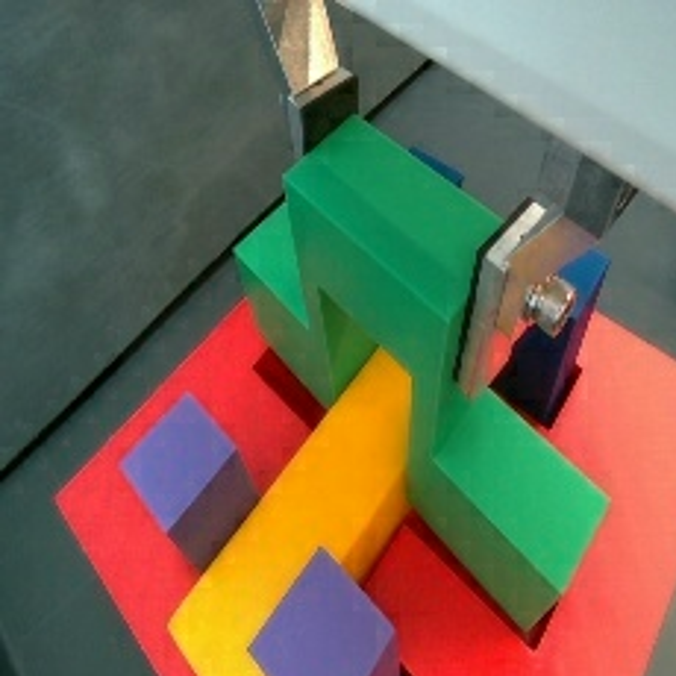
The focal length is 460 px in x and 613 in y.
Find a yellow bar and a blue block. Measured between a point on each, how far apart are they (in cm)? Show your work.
Yellow bar: pixel (342, 492), depth ≈ 17.7 cm
Blue block: pixel (327, 651), depth ≈ 12.8 cm
Gap in the image plane ≈ 2.4 cm
Depth gap = 17.7 - 12.8 = 4.9 cm
Total distance = sqrt(gap in the image plane^2 + depth gap^2) = sqrt(2.4^2 + 4.9^2) = 5.5 cm
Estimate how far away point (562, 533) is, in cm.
14.9
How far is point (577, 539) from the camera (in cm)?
14.8
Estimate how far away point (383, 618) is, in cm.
13.0
